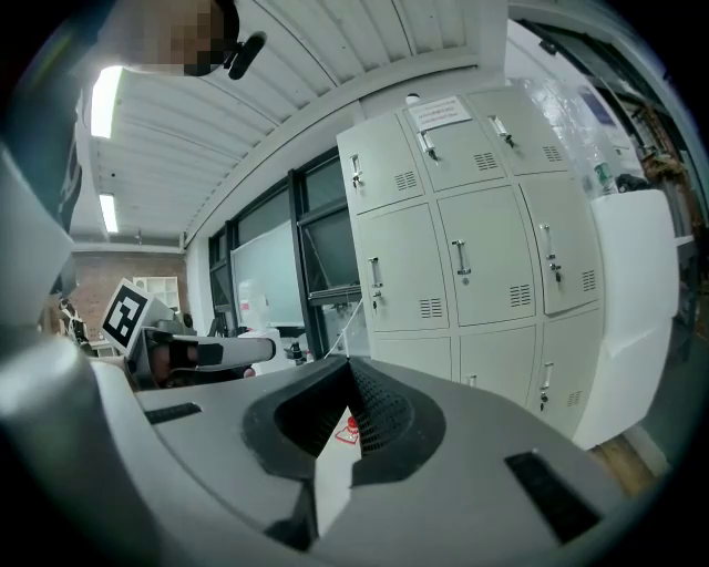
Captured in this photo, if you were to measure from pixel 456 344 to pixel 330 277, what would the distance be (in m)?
1.40

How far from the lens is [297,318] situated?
6.075 ft

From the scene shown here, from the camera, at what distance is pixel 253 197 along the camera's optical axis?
2.15 metres

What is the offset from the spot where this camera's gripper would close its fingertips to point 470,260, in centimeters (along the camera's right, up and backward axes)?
(37.8, 10.5, -34.9)

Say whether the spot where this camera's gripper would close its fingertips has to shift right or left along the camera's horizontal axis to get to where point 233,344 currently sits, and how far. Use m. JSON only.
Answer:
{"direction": "left", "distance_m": 0.105}

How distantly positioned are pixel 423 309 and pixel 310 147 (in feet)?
6.28

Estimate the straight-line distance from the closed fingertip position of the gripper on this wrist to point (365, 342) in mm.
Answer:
1776

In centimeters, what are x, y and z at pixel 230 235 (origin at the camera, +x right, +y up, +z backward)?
(-215.1, 75.8, -259.2)

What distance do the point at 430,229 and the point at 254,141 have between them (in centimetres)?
220.2

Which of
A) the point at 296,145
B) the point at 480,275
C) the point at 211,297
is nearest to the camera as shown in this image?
the point at 480,275

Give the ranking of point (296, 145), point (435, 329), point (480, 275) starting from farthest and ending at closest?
point (296, 145), point (435, 329), point (480, 275)

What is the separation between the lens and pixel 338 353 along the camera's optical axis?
1820 millimetres

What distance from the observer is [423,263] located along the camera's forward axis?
52.2cm

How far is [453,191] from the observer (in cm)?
46.6

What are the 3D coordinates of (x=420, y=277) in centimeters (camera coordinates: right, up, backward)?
(22.9, 0.0, -52.8)

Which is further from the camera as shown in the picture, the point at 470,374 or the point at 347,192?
the point at 347,192

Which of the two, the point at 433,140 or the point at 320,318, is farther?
the point at 320,318

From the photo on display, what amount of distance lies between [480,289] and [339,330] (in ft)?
5.18

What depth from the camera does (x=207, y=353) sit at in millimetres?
117

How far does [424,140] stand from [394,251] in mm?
448

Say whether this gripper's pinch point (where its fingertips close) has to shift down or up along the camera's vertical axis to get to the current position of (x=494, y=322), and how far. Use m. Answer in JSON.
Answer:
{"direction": "down", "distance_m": 0.089}

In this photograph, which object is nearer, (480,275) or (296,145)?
(480,275)

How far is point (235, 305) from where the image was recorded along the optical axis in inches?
97.72

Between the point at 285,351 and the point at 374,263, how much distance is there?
1.63m

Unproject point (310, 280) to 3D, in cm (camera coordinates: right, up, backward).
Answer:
(-41.3, -3.3, -169.5)

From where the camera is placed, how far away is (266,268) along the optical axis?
2122mm

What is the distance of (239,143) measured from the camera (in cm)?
141.3
